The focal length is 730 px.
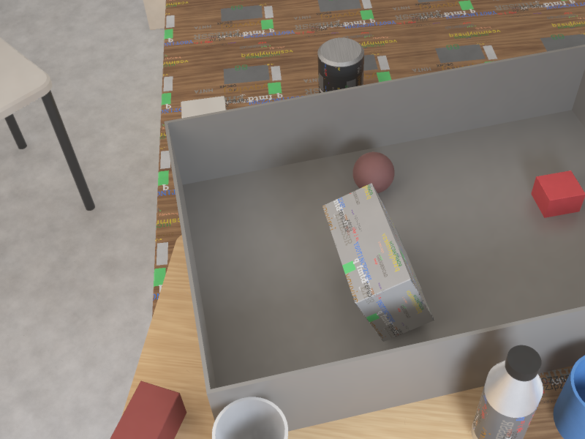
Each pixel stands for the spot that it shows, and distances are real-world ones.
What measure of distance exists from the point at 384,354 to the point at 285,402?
114mm

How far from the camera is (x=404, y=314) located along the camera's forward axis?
2.671 ft

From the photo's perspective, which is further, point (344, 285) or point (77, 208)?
point (77, 208)

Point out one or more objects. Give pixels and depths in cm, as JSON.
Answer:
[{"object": "bottle", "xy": [510, 396], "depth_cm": 67.1}, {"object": "block", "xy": [558, 194], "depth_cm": 93.9}, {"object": "ball", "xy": [374, 171], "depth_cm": 96.3}, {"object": "box", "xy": [376, 263], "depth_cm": 79.3}]

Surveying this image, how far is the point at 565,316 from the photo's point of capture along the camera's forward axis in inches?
28.76

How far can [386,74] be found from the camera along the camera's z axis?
1.179 metres

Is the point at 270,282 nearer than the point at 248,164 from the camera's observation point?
Yes

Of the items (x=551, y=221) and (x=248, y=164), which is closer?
(x=551, y=221)

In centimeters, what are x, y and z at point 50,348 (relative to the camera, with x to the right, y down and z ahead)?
(-60.2, 32.1, 181.0)

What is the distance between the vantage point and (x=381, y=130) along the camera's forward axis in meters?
1.040

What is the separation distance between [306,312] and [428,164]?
0.988 ft

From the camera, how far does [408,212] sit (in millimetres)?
979

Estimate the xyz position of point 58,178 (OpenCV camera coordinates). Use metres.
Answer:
(-0.709, -0.123, 2.199)

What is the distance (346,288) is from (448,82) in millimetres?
326

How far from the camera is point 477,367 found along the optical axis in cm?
77.3

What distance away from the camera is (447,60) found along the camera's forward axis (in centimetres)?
119.5

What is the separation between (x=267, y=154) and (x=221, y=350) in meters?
0.303

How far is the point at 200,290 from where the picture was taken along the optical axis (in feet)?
2.992
